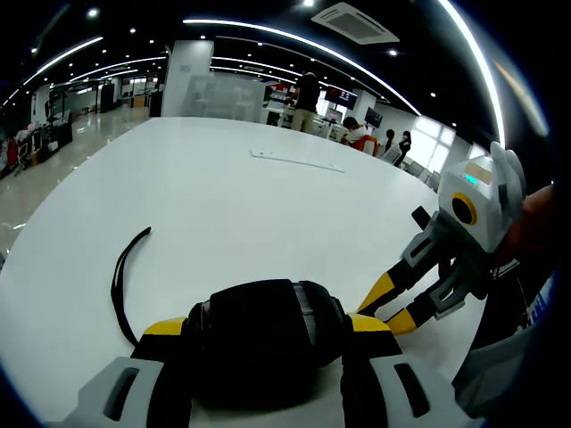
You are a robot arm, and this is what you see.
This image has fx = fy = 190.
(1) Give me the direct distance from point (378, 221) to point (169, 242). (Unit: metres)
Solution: 0.357 meters
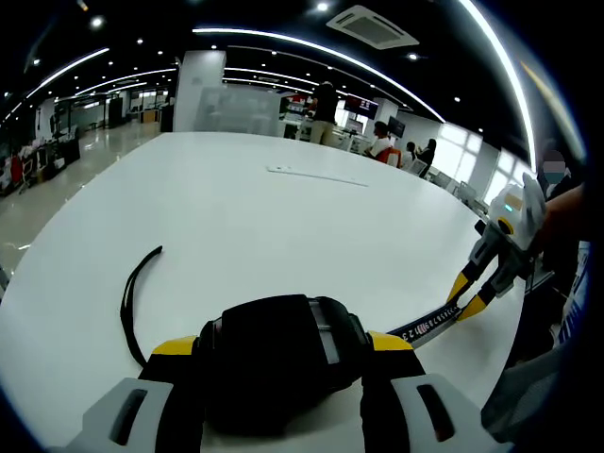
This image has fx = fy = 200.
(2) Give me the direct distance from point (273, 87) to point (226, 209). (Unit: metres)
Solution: 6.744 meters
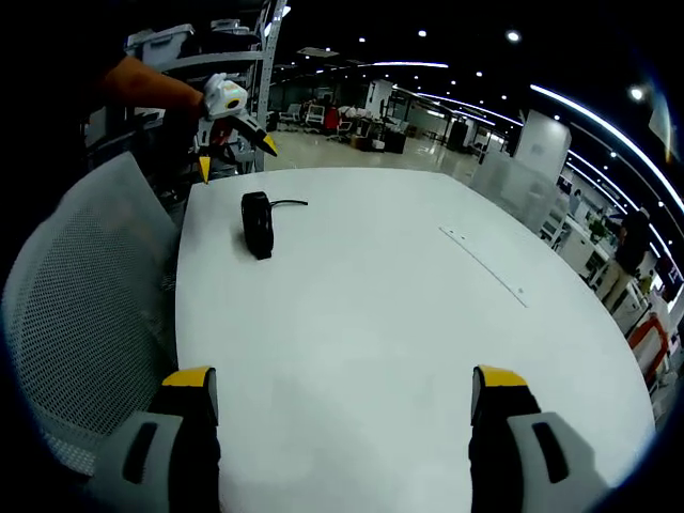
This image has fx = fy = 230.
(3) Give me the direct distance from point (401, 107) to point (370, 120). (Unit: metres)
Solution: 1.845 meters
